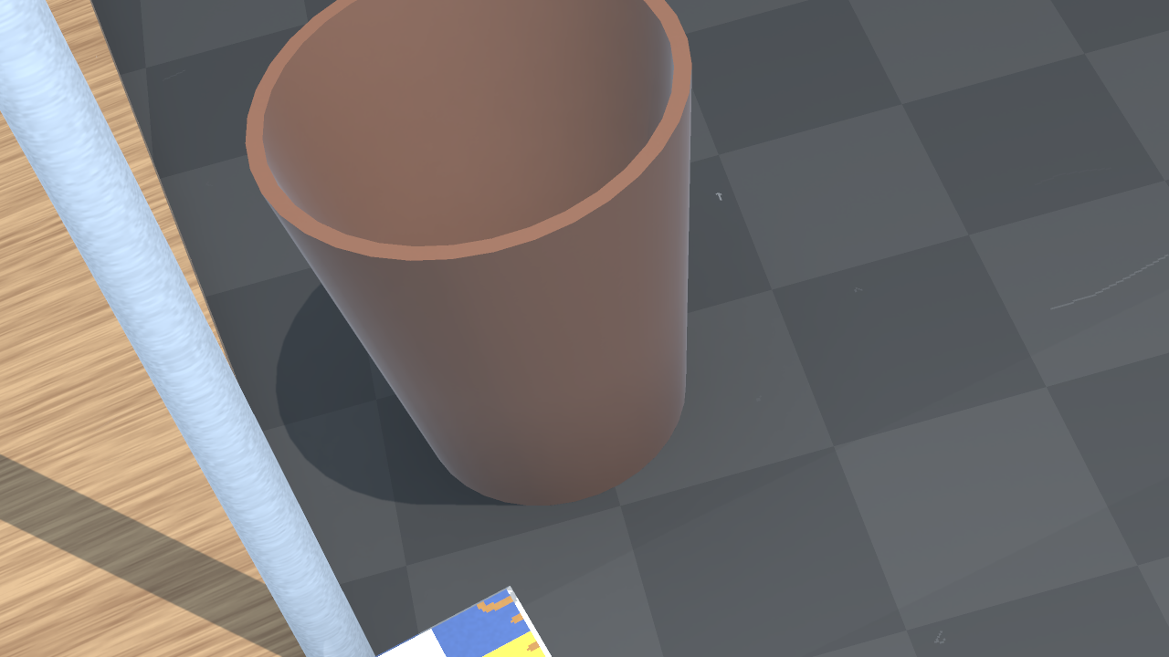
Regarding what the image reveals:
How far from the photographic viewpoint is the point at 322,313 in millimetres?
395

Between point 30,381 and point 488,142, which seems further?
point 30,381

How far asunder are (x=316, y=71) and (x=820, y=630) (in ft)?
0.444

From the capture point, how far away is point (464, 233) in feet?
1.201

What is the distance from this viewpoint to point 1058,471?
0.338 m

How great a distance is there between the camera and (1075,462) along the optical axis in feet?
1.110

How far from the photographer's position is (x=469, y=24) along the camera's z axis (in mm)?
338

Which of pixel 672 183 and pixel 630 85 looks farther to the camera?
pixel 630 85

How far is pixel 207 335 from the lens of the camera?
262 millimetres

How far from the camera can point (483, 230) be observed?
14.48 inches

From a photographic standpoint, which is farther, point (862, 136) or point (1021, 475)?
point (862, 136)

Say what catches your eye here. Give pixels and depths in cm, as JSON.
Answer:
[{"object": "cup", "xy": [484, 153], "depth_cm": 35.7}]

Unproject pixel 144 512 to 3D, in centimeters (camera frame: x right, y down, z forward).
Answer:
(-8.7, 3.7, 36.0)

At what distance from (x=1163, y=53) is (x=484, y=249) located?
196 millimetres

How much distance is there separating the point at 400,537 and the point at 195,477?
4.5 cm

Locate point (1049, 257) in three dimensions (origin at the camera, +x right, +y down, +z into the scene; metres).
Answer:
(0.095, -0.015, 0.371)

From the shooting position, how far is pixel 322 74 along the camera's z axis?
1.074 ft

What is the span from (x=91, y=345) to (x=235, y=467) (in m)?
0.127
